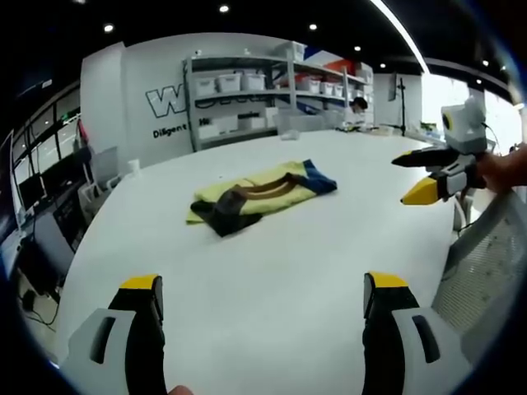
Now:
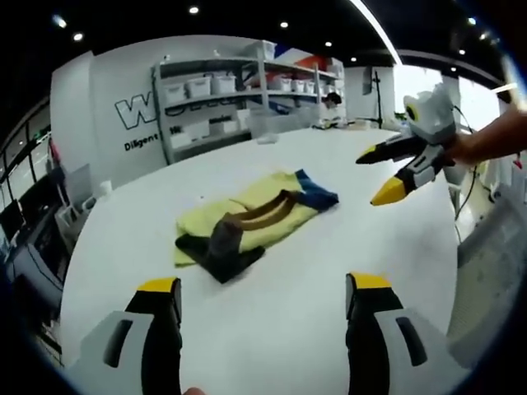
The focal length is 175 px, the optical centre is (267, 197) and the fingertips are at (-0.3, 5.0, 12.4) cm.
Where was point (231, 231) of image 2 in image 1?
[236, 197]
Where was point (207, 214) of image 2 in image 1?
[221, 187]
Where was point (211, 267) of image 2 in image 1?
[215, 224]
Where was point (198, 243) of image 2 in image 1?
[207, 207]
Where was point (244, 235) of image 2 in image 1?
[247, 203]
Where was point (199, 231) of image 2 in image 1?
[211, 198]
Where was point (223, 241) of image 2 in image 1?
[228, 203]
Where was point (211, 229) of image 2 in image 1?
[220, 195]
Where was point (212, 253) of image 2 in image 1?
[217, 208]
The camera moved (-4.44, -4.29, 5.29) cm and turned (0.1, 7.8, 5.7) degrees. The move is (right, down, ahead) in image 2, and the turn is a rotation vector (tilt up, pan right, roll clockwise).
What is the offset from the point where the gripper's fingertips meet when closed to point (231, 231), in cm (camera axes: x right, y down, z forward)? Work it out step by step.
Same point in image 1: (236, 197)
Lens distortion: small
With the camera's turn undone = (236, 197) rotated by (-0.1, -7.8, -5.7) degrees = (211, 202)
Shift in y = 202 - 231 = -29 px
Pixels from centre = 202 - 197 = 5 px
Depth = (focal length · move down - pixels from centre · move ahead) / shift = (175 · (-4.29) - 5 · 5.29) / (-29) = (-750.75 - 26.45) / (-29) = -777.2 / (-29) = 26.8 cm
Right of the camera = (x - centre x) · depth / focal length = (231 - 267) · 26.8 / 175 = -5.5 cm
Down from the camera = (y - centre y) · depth / focal length = (231 - 197) · 26.8 / 175 = 5.2 cm
Offset = (right, down, depth) - fingertips = (-5.5, 5.2, 26.8) - (-0.3, 5.0, 12.4) = (-5.2, 0.2, 14.4) cm
Between the fingers? no
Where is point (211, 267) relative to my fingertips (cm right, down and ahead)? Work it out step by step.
Same point in image 1: (215, 224)
Lens distortion: too large to triangulate
Estimated depth ≈ 21.6 cm
Right of the camera ≈ -7.6 cm
Down from the camera ≈ 9.5 cm
Offset = (right, down, depth) - fingertips = (-7.6, 9.5, 21.6) - (-0.3, 5.0, 12.4) = (-7.3, 4.5, 9.2) cm
Between the fingers? no
